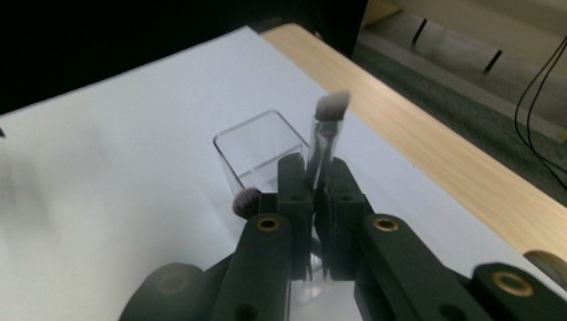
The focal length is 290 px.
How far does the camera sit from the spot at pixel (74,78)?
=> 729 millimeters
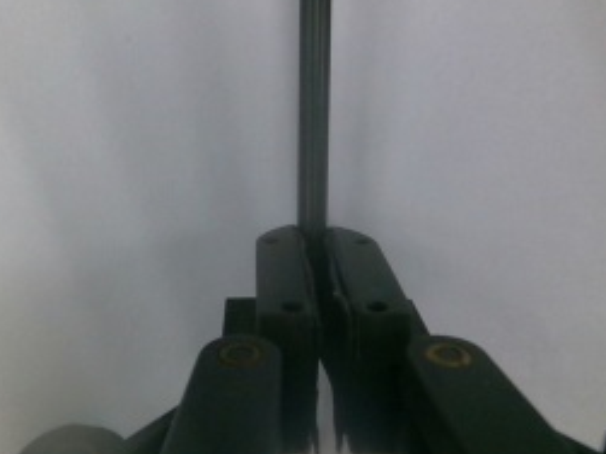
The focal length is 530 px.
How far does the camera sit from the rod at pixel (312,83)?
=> 110 millimeters
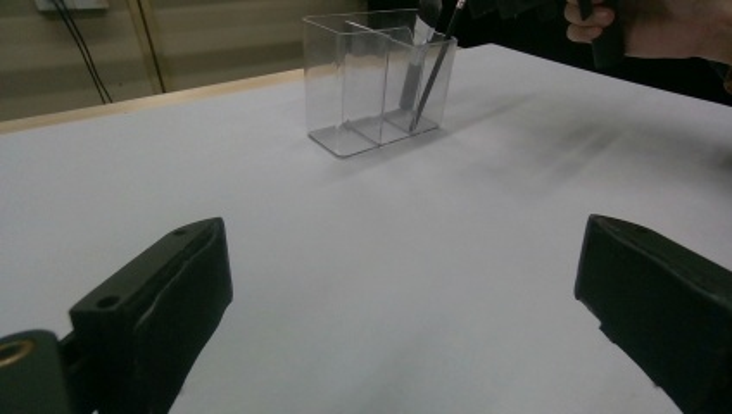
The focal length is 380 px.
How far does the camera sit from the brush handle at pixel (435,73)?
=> 332 millimeters
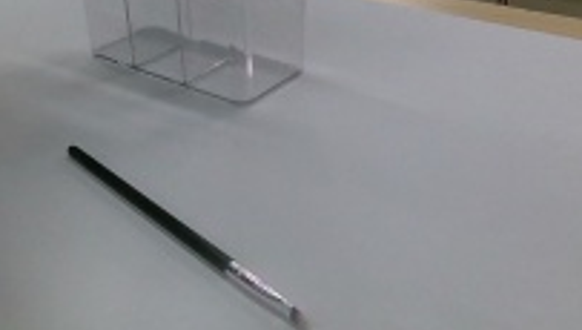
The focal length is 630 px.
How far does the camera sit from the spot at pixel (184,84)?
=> 344 millimeters
